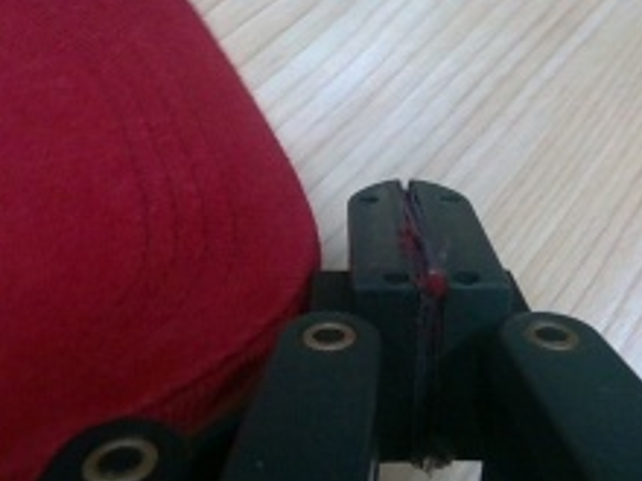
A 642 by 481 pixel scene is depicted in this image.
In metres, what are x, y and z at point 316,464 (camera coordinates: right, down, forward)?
(0.000, 0.019, 0.054)

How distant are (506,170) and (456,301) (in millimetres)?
66

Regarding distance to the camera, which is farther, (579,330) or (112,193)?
(112,193)

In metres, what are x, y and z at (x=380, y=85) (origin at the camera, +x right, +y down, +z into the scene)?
(0.014, -0.036, 0.146)

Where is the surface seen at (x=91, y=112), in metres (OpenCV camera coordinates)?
(-0.049, -0.027, 0.135)

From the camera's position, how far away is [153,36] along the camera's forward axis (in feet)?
0.481

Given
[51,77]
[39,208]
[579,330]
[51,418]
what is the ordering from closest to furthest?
1. [579,330]
2. [51,418]
3. [39,208]
4. [51,77]

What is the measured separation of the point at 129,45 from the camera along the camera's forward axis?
0.145m

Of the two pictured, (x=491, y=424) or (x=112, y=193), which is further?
(x=112, y=193)

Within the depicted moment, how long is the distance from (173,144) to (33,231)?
0.031 metres

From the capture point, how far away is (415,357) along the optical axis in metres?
0.082

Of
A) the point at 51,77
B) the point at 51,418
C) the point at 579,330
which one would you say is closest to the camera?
the point at 579,330

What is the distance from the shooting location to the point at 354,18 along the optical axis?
0.155 m

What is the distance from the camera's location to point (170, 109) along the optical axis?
0.133m

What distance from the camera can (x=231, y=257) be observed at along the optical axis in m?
0.112

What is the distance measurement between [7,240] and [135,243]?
24 mm

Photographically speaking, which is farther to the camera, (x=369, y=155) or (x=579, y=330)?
(x=369, y=155)

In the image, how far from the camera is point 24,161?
129 millimetres

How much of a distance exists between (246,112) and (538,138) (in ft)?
0.212

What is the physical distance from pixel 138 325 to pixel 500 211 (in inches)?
2.96

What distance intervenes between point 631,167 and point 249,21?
0.315ft

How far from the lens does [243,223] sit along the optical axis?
116 millimetres

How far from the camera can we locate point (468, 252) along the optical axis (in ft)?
0.280
